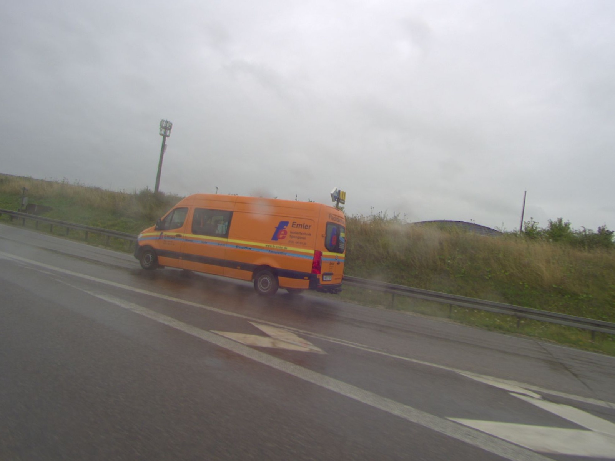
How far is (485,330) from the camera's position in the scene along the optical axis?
9.79 meters

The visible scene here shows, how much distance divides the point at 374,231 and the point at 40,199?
3194cm

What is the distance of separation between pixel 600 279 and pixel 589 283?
1.87ft

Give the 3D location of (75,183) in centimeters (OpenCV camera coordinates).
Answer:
(-2094, -411, 3588)

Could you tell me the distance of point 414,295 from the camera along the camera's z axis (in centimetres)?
1225

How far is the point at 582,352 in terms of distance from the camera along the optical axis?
27.8 feet

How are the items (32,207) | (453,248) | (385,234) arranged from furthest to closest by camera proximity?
1. (32,207)
2. (385,234)
3. (453,248)

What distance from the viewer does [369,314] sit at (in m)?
9.26

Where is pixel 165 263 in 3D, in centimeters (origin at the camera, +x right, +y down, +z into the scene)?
(-426, 96, 1171)

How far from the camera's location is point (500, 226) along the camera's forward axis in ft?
90.3

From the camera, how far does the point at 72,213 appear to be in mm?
29915

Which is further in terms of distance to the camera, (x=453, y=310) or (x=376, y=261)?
(x=376, y=261)

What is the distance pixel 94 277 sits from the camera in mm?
8850

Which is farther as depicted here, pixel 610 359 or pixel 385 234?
pixel 385 234

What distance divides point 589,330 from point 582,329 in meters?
0.28

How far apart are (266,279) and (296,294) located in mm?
1006

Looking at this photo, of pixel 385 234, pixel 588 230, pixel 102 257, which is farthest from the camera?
pixel 588 230

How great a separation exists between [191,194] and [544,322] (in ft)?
80.4

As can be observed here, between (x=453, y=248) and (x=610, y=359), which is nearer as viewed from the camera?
(x=610, y=359)

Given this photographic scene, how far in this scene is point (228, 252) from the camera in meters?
10.8

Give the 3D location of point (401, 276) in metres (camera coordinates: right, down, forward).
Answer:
(4.15, 1.94, 16.46)

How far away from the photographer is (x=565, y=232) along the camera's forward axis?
80.5 ft

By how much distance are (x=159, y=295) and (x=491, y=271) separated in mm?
13548
